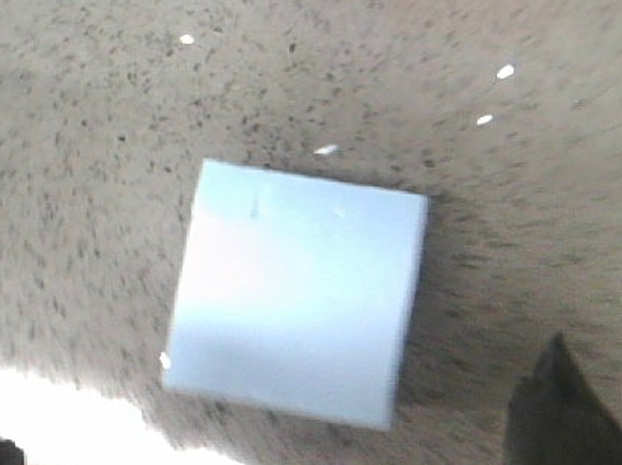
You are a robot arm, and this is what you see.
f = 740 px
depth from camera for the point at (149, 2)
Use centimeters. Leave out the unit.
25.5

Tell which is farther away: the point at (0, 191) or the point at (359, 241).
point at (0, 191)

If you measured straight from the point at (74, 39) to the point at (518, 452) with a ruler, what would you get? Use centimeters. Leave out the unit.
20.5

Is it more than 20 centimetres from the camera to the point at (454, 68)? Yes or no?
yes

Give me the range from the camera to the point at (74, 39). Use centimeters. Leave out the unit.
25.2

